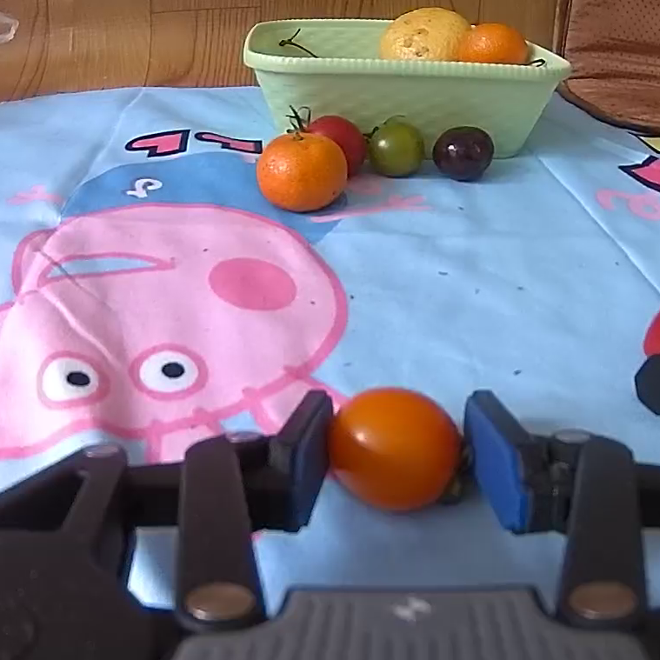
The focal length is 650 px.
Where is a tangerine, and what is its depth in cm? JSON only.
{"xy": [300, 171], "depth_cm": 25.9}
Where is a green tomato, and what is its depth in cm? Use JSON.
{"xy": [396, 147], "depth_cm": 30.3}
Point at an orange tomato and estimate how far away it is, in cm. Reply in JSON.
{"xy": [392, 446], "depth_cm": 13.7}
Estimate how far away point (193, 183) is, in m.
0.290
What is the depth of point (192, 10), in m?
0.463
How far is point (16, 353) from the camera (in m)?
0.175
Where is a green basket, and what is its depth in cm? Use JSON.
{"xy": [343, 76], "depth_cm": 29.4}
